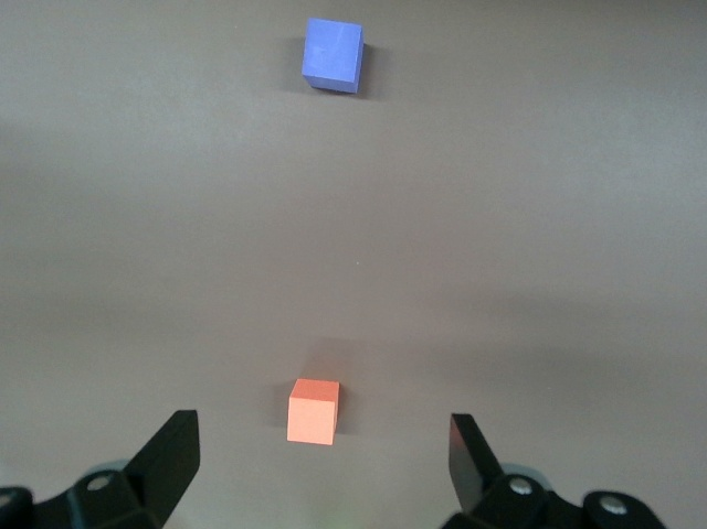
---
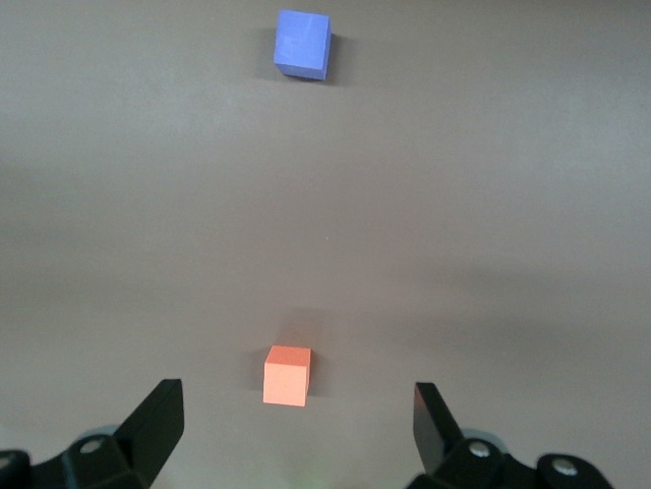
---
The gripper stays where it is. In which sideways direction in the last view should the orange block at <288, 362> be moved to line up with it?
right
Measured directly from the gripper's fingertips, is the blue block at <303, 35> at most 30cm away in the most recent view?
no
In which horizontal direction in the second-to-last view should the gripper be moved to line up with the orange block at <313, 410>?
left
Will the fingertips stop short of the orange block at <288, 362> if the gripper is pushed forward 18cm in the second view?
yes
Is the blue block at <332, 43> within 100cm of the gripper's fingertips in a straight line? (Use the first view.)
yes
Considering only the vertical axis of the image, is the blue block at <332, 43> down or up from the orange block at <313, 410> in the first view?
up
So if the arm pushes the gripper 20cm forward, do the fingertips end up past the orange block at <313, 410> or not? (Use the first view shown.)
no
